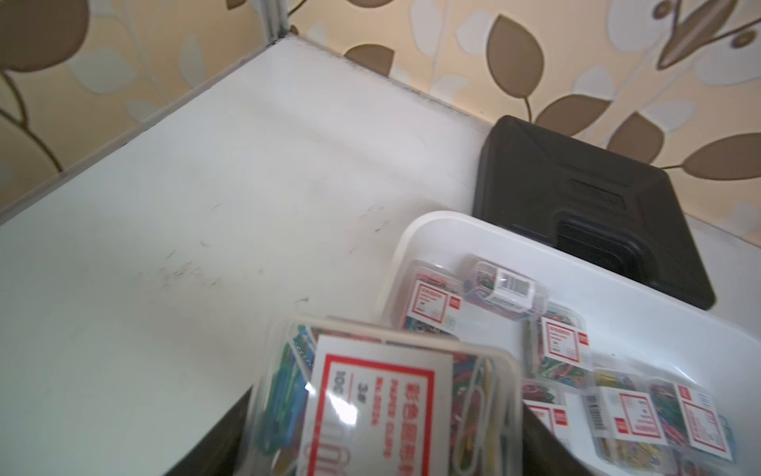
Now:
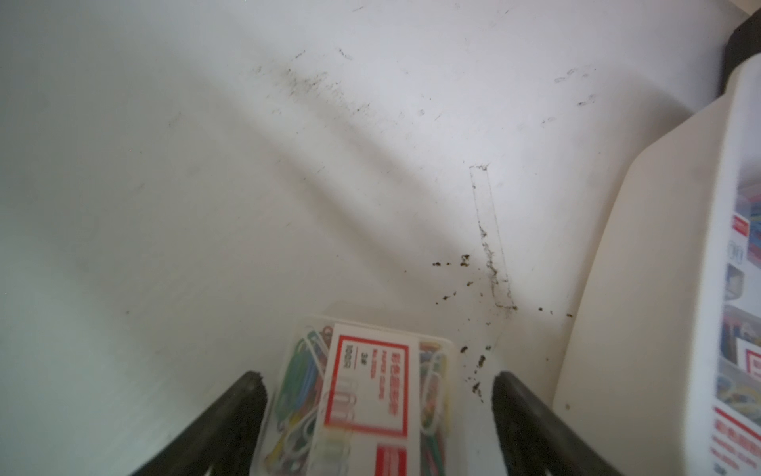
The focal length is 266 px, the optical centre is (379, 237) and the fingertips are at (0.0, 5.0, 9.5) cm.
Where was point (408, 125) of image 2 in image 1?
[249, 284]
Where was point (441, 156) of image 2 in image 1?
[274, 300]
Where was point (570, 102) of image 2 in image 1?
[370, 231]
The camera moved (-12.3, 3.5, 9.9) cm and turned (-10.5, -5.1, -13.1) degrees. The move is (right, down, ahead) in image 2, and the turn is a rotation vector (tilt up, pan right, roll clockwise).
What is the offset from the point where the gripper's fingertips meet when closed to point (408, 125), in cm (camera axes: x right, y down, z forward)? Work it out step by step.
Match in image 1: (249, 284)
Lens distortion: small
With the camera's turn undone = (249, 284) rotated by (10.5, 5.1, 13.1) degrees = (276, 208)
Shift in x = 276 - 408 = -132 px
Pixels from centre = 276 - 379 = -103 px
Depth = (focal length * move right - pixels from centre * move ahead) / shift = (266 * (-12.3) - (-103) * 9.9) / (-132) = (-3271.8 - (-1019.7)) / (-132) = -2252.1 / (-132) = 17.1 cm
Right of the camera ≈ 1.8 cm
Down from the camera ≈ -6.7 cm
Offset = (right, down, depth) - fingertips = (1.8, -6.7, 17.1) - (0.0, 5.0, 9.5) = (1.8, -11.7, 7.6) cm
Between the fingers? no
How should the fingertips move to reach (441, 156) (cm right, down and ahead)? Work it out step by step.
Match in image 1: (274, 300)
Lens distortion: small
With the camera's turn undone = (274, 300) rotated by (10.5, 5.1, 13.1) degrees = (297, 228)
Shift in x = 297 - 441 = -144 px
Pixels from centre = 297 - 379 = -82 px
Depth = (focal length * move right - pixels from centre * move ahead) / shift = (266 * (-12.3) - (-82) * 9.9) / (-144) = (-3271.8 - (-811.8)) / (-144) = -2460 / (-144) = 17.1 cm
Right of the camera ≈ 4.0 cm
Down from the camera ≈ -4.9 cm
Offset = (right, down, depth) - fingertips = (4.0, -4.9, 17.1) - (0.0, 5.0, 9.5) = (4.0, -9.9, 7.6) cm
Between the fingers? no
